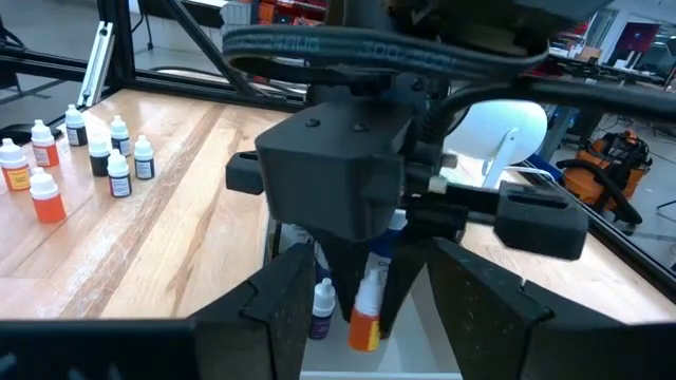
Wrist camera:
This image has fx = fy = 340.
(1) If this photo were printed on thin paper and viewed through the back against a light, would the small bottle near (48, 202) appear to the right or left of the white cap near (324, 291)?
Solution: right
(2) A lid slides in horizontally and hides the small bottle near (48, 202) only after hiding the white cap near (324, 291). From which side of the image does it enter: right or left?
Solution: right
